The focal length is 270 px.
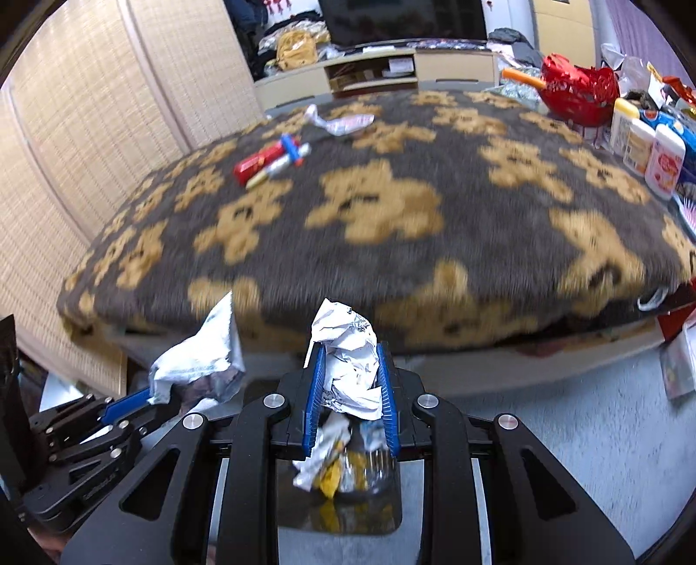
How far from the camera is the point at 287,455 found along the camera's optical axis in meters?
0.061

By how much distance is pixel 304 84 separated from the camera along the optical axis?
1233 millimetres

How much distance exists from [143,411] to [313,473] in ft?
1.066

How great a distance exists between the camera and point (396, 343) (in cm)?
22.6

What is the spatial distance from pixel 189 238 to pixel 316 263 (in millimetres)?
181

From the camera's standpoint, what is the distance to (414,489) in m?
0.371

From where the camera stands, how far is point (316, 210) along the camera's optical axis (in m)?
0.236

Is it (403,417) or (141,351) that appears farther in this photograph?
(141,351)

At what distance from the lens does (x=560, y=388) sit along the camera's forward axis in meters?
0.395

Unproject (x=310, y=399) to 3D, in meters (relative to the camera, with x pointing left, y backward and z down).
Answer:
(0.012, -0.079, 0.036)

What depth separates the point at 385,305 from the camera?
17.9 centimetres

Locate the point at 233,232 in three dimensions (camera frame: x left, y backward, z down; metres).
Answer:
(0.115, -0.249, -0.054)

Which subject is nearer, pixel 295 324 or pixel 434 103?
pixel 295 324

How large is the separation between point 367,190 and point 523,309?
16.9 centimetres

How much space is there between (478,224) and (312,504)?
0.465 meters

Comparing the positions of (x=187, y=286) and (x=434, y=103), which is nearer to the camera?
(x=187, y=286)

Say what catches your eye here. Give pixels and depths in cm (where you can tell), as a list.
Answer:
- crumpled white paper ball (350, 348): 11.6 cm
- woven screen (87, 131)
- red foil bag (579, 91)
- clear wrapper (344, 122)

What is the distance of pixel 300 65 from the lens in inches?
45.46
